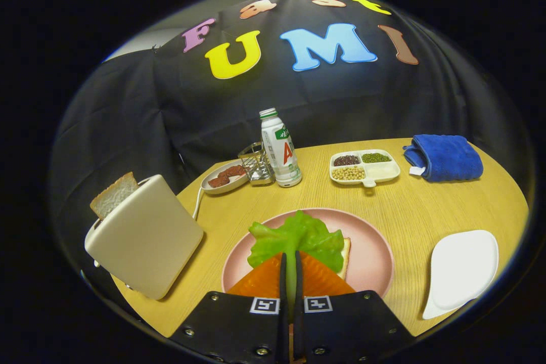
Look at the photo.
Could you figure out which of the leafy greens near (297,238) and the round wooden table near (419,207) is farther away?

round wooden table

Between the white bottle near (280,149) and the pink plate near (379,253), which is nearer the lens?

pink plate

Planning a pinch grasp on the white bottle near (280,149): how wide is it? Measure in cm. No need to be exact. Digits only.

6

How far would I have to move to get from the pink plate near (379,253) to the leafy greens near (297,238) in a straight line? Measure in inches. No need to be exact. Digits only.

4

